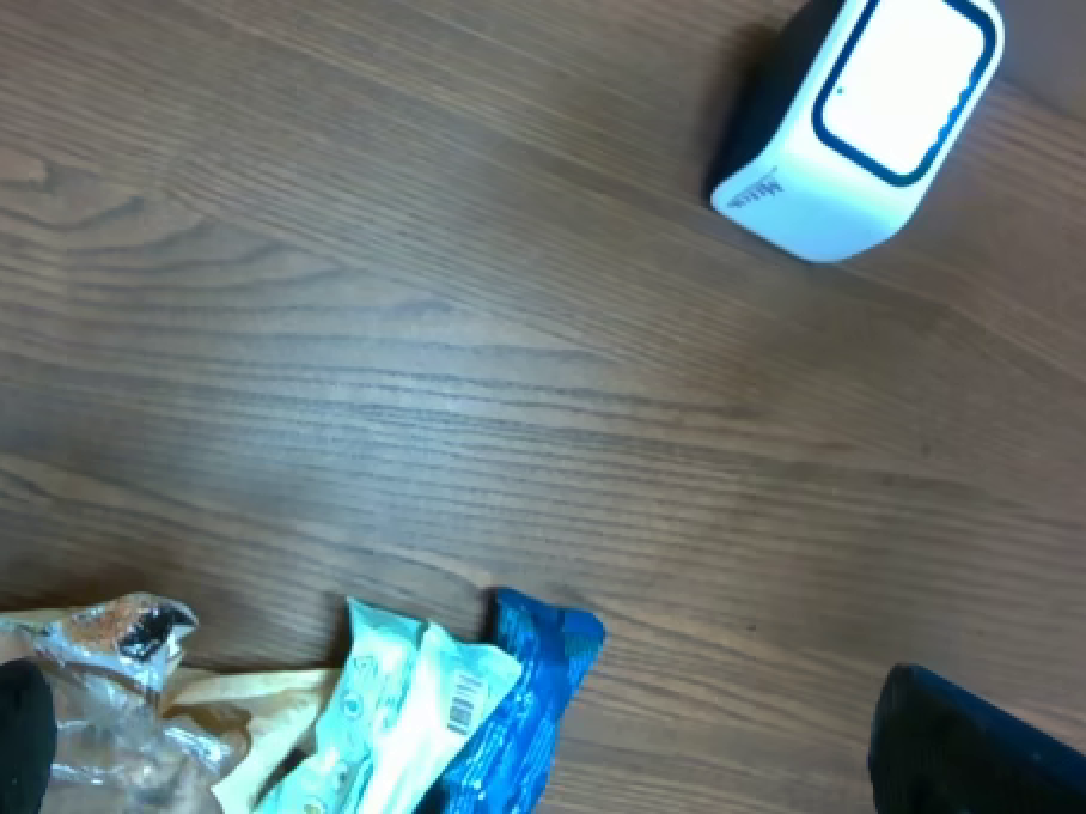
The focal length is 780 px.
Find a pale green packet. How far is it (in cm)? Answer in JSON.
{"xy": [426, 683], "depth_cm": 32.6}
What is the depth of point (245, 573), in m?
0.351
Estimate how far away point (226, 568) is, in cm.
34.8
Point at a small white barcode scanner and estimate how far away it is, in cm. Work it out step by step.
Location: (867, 84)
Edges: (766, 57), (943, 157)
Size in the image = sqrt((943 - 766)^2 + (157 - 57)^2) = 203 px
Physical size ≈ 10.3 cm
Distance from the camera = focal length * physical size / size in the image = 780 * 10.3 / 203 = 39.6 cm
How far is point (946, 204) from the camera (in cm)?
47.5
